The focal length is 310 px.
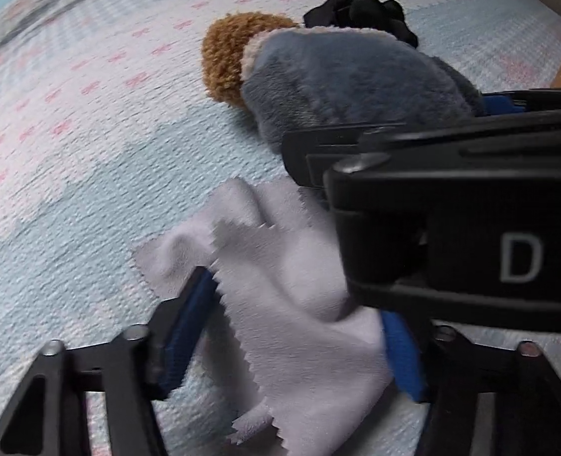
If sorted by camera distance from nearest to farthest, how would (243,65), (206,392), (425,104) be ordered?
(425,104), (206,392), (243,65)

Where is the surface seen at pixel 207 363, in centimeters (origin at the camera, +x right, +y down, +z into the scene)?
(-2.8, 5.2, 10.7)

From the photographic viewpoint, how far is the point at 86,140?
0.513 feet

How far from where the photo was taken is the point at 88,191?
14.1 cm

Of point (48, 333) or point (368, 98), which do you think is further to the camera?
point (48, 333)

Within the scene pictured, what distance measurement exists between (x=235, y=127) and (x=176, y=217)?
2.30 inches

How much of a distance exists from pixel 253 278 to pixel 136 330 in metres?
0.043

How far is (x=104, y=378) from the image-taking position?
61 mm

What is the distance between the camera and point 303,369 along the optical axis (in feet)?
0.295

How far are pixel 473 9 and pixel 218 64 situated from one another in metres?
0.298

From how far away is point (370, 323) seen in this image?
0.099m

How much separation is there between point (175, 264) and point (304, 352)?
64mm

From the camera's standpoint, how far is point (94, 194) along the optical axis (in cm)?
14.1

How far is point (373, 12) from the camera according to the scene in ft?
0.544

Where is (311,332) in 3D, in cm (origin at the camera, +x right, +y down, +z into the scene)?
(1.0, 3.4, 9.5)

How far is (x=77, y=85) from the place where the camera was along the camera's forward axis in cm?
18.0

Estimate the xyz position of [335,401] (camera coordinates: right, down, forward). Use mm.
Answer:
(17, 56, 86)

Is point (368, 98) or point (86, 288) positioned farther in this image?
point (86, 288)

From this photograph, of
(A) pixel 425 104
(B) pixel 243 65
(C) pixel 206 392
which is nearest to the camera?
(A) pixel 425 104

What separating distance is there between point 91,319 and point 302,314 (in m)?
0.093

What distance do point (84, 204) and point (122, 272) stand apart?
1.87 inches

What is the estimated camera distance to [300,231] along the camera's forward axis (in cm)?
11.9

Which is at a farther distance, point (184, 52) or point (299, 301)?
point (184, 52)
